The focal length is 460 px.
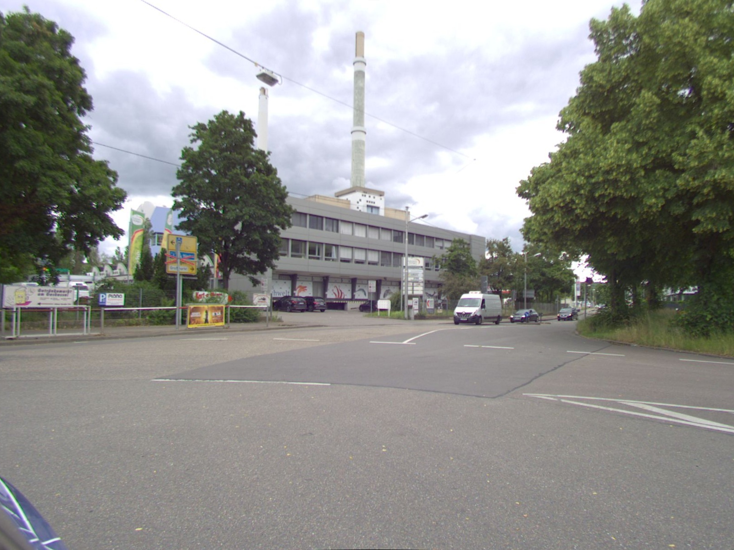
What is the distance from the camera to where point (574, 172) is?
54.1 feet

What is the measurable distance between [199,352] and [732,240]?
52.7ft

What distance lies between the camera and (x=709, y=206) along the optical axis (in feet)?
45.3

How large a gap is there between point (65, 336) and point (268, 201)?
12.2 meters

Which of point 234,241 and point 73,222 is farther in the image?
point 234,241

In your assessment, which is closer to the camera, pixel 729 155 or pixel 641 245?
pixel 729 155

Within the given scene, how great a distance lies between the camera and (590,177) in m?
15.8

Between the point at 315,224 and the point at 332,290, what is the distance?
866cm

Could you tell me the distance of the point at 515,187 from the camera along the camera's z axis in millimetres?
28026

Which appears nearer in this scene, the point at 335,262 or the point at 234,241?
the point at 234,241

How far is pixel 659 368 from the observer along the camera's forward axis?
9.80 metres

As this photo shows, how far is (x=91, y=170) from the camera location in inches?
770

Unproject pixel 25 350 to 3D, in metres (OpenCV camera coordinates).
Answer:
(-8.86, 1.91, 12.09)

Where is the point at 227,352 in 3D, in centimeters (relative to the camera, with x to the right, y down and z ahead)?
(-342, 184, 1129)

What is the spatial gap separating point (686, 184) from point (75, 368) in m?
16.4

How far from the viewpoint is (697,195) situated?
14898mm

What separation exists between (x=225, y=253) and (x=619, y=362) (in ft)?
70.1

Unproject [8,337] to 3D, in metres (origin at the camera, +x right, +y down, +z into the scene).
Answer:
(-11.64, 1.96, 15.09)

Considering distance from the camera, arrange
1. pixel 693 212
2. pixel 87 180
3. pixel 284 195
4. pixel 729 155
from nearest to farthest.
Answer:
1. pixel 729 155
2. pixel 693 212
3. pixel 87 180
4. pixel 284 195

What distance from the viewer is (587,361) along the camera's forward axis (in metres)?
11.0

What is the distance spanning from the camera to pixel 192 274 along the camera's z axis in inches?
861

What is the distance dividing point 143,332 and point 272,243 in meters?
9.59

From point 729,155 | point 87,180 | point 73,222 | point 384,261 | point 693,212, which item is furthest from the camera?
point 384,261
